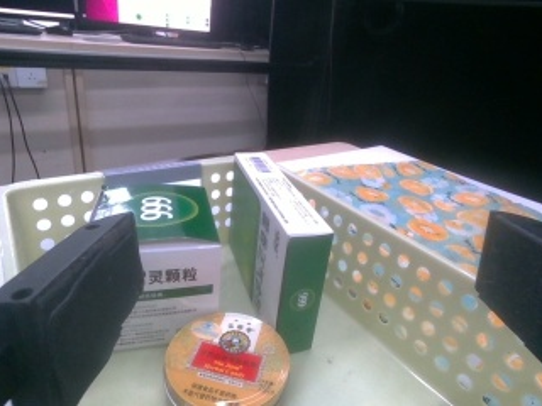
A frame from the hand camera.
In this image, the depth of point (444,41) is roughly 1018 mm.
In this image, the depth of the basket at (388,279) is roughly 246 mm.
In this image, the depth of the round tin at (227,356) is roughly 208 mm.
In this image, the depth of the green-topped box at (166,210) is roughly 240 mm.
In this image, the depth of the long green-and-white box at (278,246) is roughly 217 mm.
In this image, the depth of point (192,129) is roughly 1738 mm.
